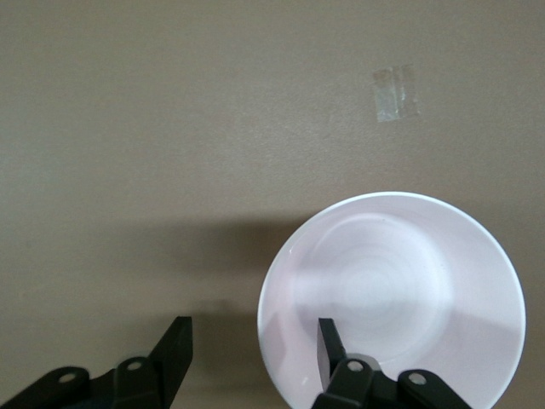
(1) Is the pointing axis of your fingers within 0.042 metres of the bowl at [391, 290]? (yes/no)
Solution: no
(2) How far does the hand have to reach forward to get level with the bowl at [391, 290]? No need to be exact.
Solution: Estimated 0.03 metres.
